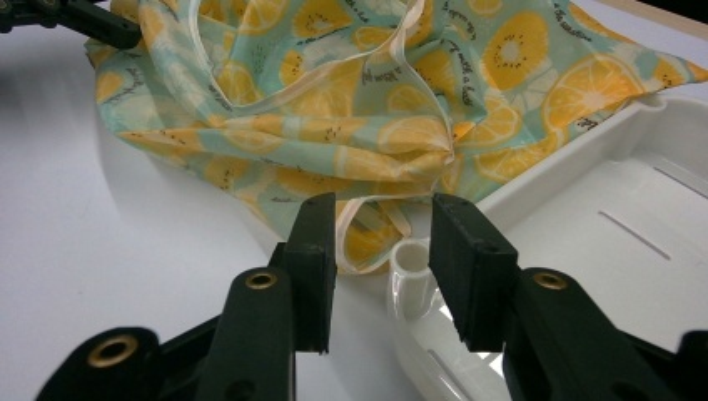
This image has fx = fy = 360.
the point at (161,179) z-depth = 209 millimeters
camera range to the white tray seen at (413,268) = 133 millimeters
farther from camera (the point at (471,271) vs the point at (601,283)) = the point at (601,283)
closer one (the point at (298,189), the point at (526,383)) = the point at (526,383)
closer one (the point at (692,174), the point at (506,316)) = the point at (506,316)
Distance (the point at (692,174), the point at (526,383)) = 209 millimeters
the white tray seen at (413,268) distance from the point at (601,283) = 97 millimeters
